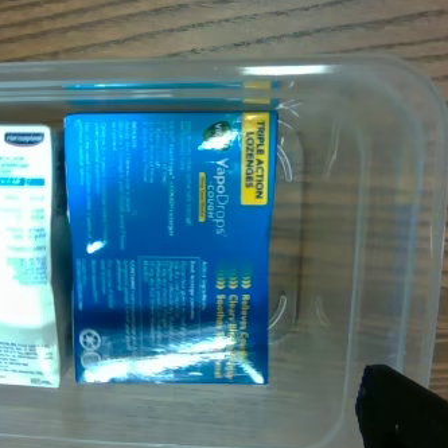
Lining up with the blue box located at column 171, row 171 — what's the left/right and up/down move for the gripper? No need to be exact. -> right by 0.00 m / up by 0.02 m
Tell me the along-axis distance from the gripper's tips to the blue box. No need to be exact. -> 0.09 m
